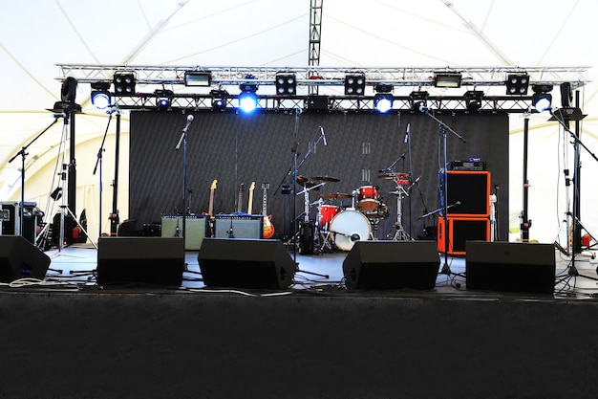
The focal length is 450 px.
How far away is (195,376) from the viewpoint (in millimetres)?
2586

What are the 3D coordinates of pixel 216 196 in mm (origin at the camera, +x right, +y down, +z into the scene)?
(-1737, -60, 9398)

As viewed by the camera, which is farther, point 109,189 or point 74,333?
point 109,189

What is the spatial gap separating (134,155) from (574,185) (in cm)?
799

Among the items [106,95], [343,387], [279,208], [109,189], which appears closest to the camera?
[343,387]

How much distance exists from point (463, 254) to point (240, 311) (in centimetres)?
437

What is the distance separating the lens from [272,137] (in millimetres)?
9500

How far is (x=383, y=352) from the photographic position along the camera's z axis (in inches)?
102

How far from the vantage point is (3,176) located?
11.2 metres

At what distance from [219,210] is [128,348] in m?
6.85

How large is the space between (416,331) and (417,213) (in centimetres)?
681

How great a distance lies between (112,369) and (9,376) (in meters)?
0.59

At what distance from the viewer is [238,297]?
2648 mm

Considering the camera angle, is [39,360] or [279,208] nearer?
[39,360]

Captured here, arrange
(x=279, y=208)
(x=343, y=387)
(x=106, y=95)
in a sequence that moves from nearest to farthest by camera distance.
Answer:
(x=343, y=387) < (x=106, y=95) < (x=279, y=208)

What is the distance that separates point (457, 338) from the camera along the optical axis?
261cm

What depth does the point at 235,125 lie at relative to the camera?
955 centimetres

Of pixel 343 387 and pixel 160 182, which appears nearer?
pixel 343 387

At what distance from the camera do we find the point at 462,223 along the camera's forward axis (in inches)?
245

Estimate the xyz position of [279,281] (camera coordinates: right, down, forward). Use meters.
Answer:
(-0.13, 0.53, 2.89)

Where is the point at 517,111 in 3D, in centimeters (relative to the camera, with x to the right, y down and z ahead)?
(436, -176, 893)

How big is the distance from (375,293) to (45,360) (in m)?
1.97

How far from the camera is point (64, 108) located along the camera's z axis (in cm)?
629
